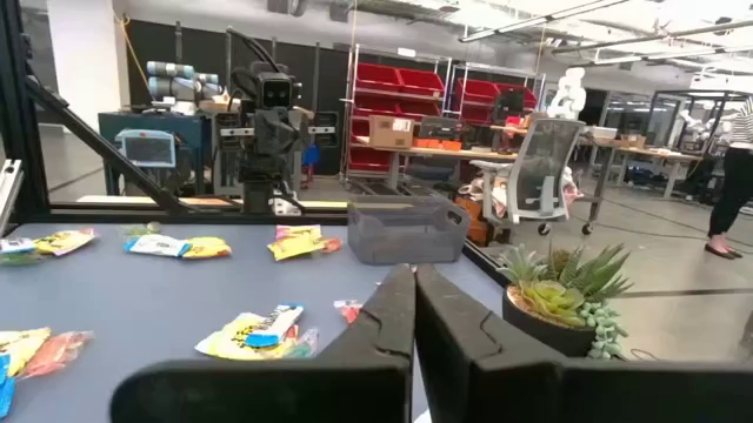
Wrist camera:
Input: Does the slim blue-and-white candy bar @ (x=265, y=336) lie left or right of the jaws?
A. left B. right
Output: A.
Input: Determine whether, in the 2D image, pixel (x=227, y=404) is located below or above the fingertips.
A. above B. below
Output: B.
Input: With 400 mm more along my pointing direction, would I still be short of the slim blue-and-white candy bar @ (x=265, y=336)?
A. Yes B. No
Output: B.
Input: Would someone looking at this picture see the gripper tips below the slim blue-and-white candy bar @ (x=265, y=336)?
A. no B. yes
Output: A.
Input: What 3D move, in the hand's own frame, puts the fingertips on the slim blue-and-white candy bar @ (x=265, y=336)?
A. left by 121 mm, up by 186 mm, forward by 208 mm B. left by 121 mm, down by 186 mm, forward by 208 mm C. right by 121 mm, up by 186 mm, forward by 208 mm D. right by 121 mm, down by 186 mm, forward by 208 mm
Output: B.
